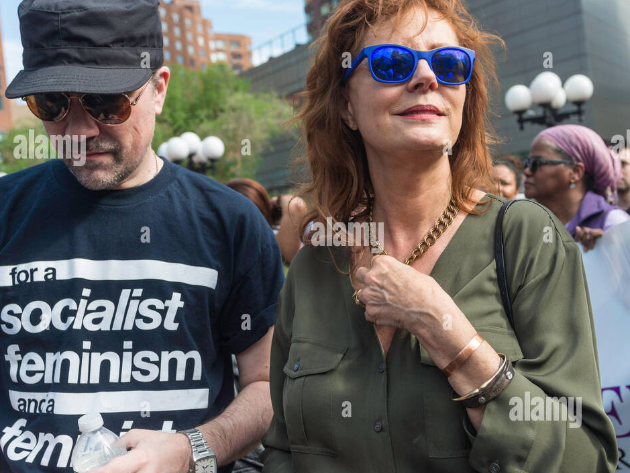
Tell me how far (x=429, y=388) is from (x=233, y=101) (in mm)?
42238

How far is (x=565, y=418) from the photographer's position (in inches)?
57.3

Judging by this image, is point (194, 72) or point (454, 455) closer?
point (454, 455)

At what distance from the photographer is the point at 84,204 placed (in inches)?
83.6

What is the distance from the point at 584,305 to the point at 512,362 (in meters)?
0.23

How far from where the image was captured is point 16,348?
2.02 meters

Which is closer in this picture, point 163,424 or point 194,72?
point 163,424

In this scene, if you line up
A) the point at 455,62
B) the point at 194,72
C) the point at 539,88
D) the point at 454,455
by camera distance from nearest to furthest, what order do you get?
the point at 454,455, the point at 455,62, the point at 539,88, the point at 194,72

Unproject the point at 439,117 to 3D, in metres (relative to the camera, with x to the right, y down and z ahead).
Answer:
(0.35, -0.33, 1.83)

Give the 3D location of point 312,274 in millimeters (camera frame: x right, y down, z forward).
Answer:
(-7, 112, 1936)

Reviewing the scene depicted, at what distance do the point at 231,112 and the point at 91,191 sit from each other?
136 feet

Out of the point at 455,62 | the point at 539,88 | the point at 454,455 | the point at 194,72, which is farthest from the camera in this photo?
the point at 194,72

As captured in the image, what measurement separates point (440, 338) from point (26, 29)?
1523 mm

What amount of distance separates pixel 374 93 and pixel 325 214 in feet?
1.34

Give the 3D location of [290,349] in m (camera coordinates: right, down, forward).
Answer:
(-0.07, 0.32, 1.83)

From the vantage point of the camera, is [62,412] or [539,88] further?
[539,88]

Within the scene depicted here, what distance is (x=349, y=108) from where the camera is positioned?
2.09 metres

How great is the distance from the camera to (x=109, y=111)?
6.51 feet

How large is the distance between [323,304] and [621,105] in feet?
164

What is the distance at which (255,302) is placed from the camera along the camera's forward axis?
7.04 feet

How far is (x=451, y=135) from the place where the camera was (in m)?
1.85

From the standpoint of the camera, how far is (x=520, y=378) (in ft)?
4.79

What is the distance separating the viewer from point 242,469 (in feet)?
10.4
